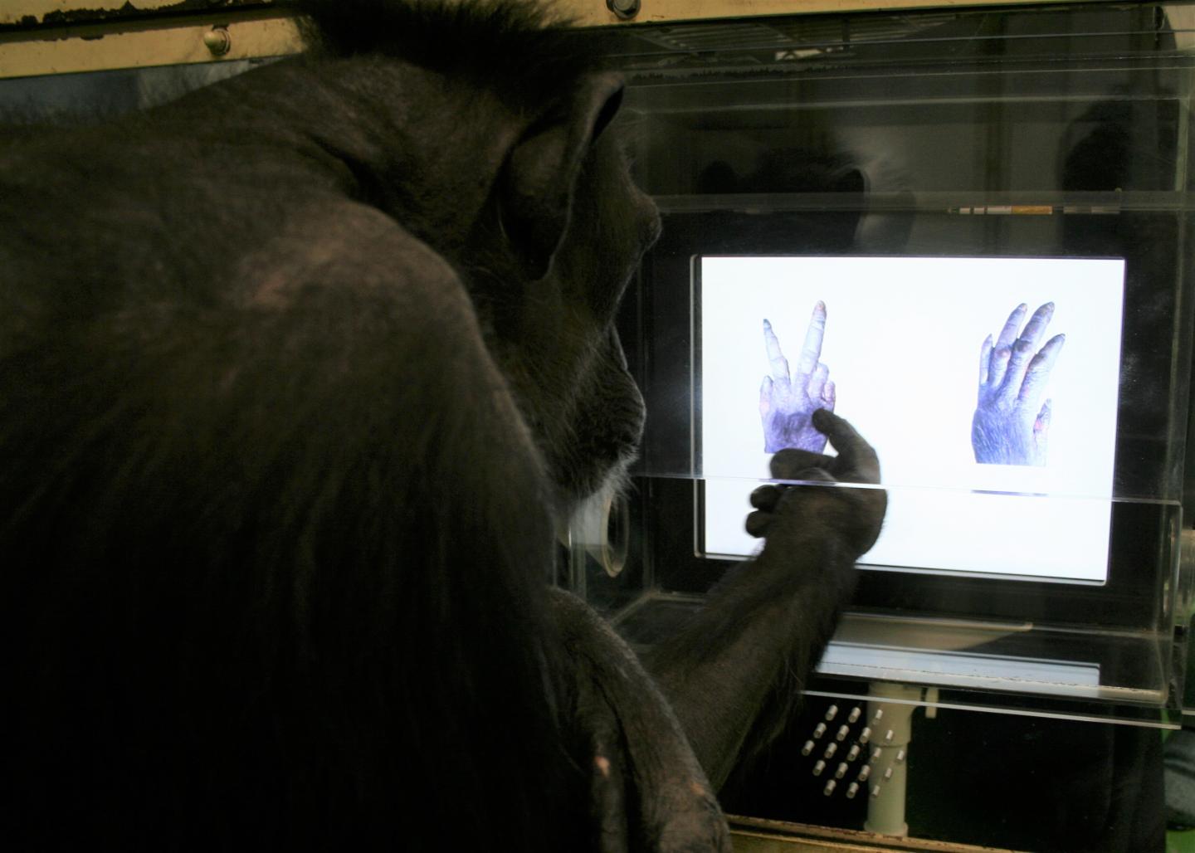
Grasp planning: width of the touchscreen monitor? Tell me briefly. Answer: About 0.33 metres across.
Please tell me the depth of the touchscreen monitor as seen from the camera. Tell me briefly. Answer: Its depth is about 1.24 metres.
